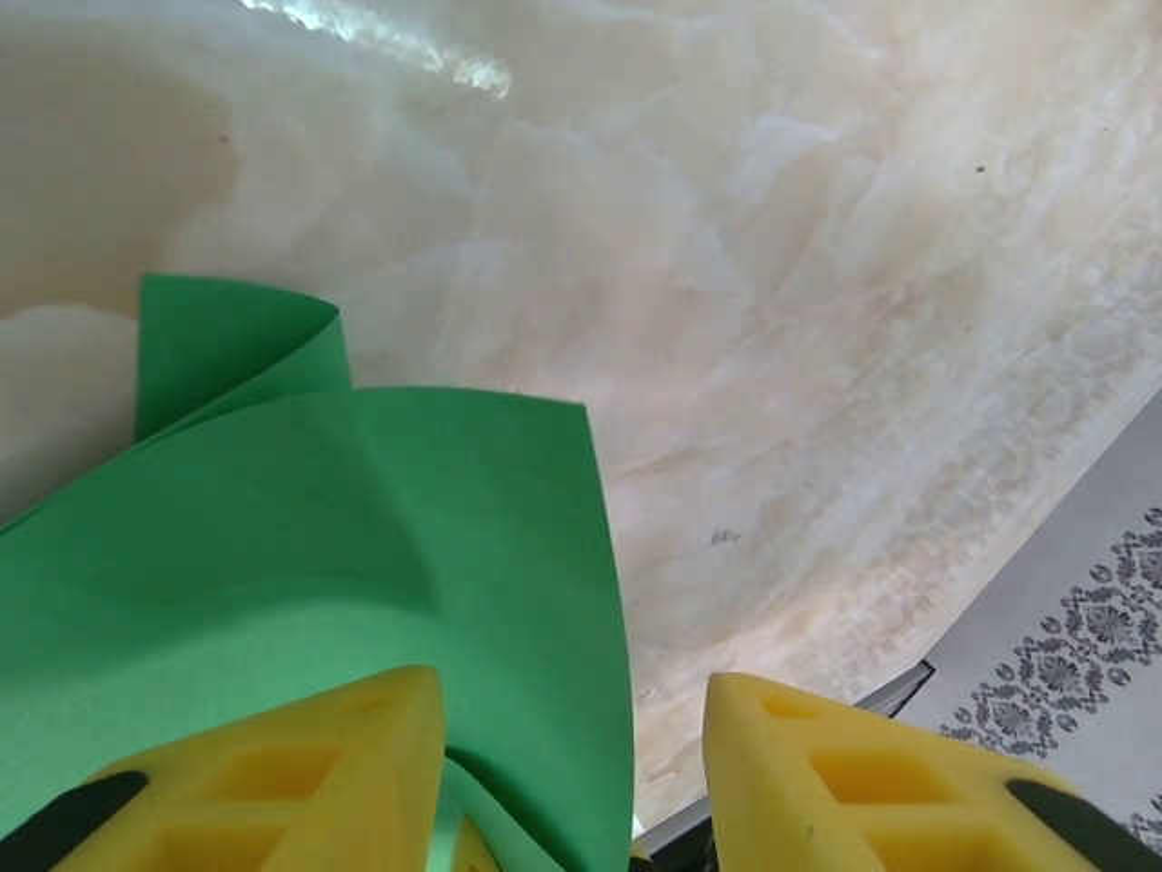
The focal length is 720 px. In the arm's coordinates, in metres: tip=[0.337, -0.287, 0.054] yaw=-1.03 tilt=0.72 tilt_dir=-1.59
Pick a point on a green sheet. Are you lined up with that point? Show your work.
Green sheet: pixel (300, 535)
Where the gripper would land if lowered straight down: (488, 589)
Offset right in the picture ~ -0.019 m
Offset up in the picture ~ 0.016 m
Picture right, in the arm's axes = (cos(yaw), sin(yaw)) = (cos(-1.03), sin(-1.03)) = (0.515, -0.857)
Picture up, in the arm's axes = (-sin(yaw), cos(yaw)) = (0.857, 0.515)
Move = offset right * picture right + offset up * picture up = -0.019 * (0.515, -0.857) + 0.016 * (0.857, 0.515) = (0.004, 0.025) m
Goal = tip + move = (0.337, -0.287) + (0.004, 0.025) = (0.341, -0.262) m
Distance to move = sqrt(0.004**2 + 0.025**2) = 0.025 m
Lined up (within 0.02 m)? 0.025 >= 0.02, so no
